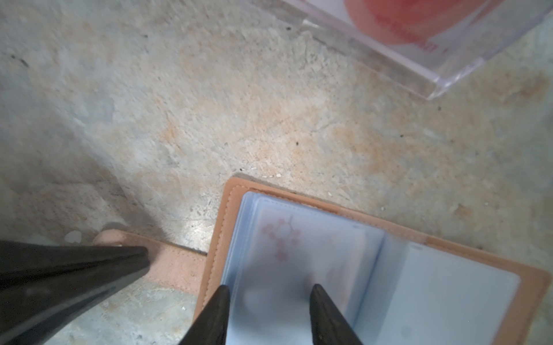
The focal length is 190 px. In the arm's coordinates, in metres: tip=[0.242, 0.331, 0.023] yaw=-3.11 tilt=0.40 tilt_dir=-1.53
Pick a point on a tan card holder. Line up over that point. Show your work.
Tan card holder: at (216, 256)
Where the gripper would land: (269, 292)
Gap right in the image: about -0.029 m
Gap up in the image: about 0.013 m
Image right, in the arm's axes = (cos(yaw), sin(yaw)) = (cos(-3.11), sin(-3.11)) = (-1.000, -0.032)
Image up, in the arm's axes = (-sin(yaw), cos(yaw)) = (0.032, -1.000)
Move = gap right * image right + gap up * image up = -0.029 * (-1.000, -0.032) + 0.013 * (0.032, -1.000) = (0.029, -0.012) m
Target = tip + move = (0.242, 0.331) + (0.029, -0.012) = (0.271, 0.319) m
Distance to move = sqrt(0.029^2 + (-0.012)^2) = 0.031 m
Lined up already (within 0.02 m)? 0.031 >= 0.02, so no
